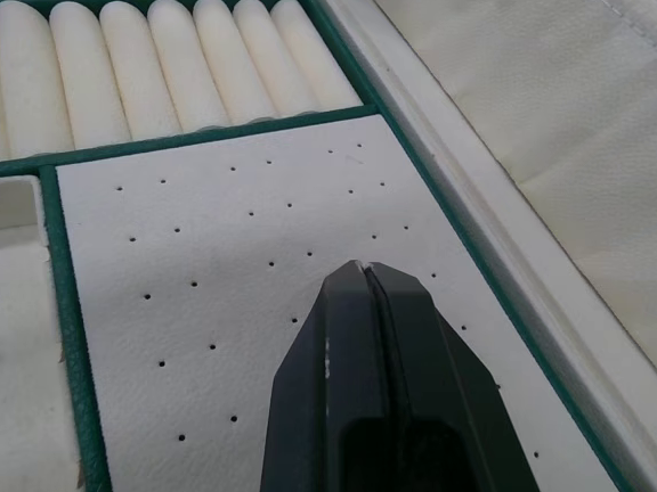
Q: distance from camera to point (407, 329)? Measure in millimeters. Use a full sentence.
A: The distance from the camera to point (407, 329) is 70 millimeters.
Q: depth of point (522, 226)
Measure in millimeters. Use a full sentence.
A: The camera's distance to point (522, 226) comes out to 131 millimeters.
Q: From the camera, how far is point (31, 460)? Measure in millimeters. Use a full sentence.
A: The estimated depth of point (31, 460) from the camera is 82 millimeters.
Q: Which is farther out, point (447, 290) or point (397, 55)? Use a full sentence.
A: Of the pair point (447, 290) and point (397, 55), the one farther out is point (397, 55).
Q: From where this photo was taken, how far away is point (486, 216)? Measure in millimeters. Use a full sentence.
A: The estimated depth of point (486, 216) from the camera is 127 millimeters.
Q: Estimate depth: point (163, 185). Measure in millimeters. Use a full sentence.
A: The depth of point (163, 185) is 108 millimeters.
